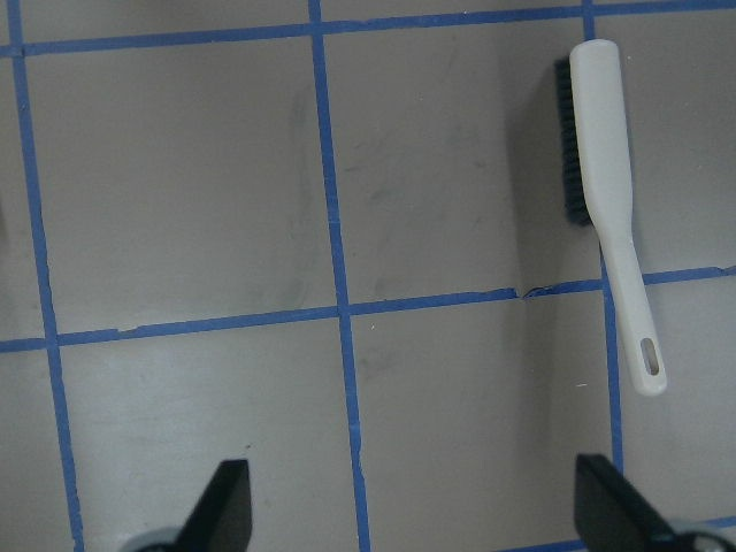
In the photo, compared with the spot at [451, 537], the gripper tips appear higher.
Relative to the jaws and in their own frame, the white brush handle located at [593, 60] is 16.5 centimeters right, 20.5 centimeters up and 28.0 centimeters forward.
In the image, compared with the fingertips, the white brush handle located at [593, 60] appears higher.
